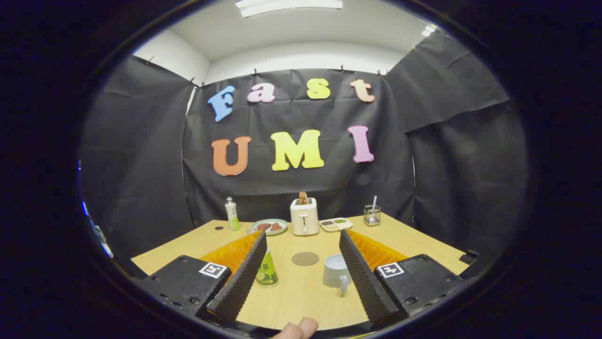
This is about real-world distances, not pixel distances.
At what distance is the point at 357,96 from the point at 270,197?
1.08m

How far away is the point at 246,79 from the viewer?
1.01 m

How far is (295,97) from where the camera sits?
999 millimetres

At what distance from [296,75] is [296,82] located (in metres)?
0.10

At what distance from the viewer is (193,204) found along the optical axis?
33.72 inches

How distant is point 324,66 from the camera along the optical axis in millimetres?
1046

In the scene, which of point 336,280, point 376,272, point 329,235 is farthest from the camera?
point 329,235

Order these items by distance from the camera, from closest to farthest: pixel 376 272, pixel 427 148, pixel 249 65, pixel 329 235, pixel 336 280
pixel 376 272 < pixel 336 280 < pixel 329 235 < pixel 427 148 < pixel 249 65

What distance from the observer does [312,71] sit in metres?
1.02

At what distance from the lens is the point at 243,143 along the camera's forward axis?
0.96 meters

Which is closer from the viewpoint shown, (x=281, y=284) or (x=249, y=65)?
(x=281, y=284)

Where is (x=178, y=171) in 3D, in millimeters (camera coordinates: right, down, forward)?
(-933, -13, 814)

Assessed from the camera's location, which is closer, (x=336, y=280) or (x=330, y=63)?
(x=336, y=280)

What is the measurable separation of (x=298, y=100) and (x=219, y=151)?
70.3cm

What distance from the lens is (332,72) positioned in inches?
40.74

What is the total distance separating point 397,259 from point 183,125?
4.697ft

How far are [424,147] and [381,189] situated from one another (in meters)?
0.48

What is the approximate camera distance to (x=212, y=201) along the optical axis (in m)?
0.88

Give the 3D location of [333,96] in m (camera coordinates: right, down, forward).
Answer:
(0.216, -0.664, 1.008)

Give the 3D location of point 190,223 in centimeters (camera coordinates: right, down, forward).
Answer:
(-85.4, 43.6, 81.4)

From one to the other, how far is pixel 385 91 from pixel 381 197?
1.03 m

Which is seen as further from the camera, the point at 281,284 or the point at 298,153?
the point at 298,153

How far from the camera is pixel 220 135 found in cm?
96.0
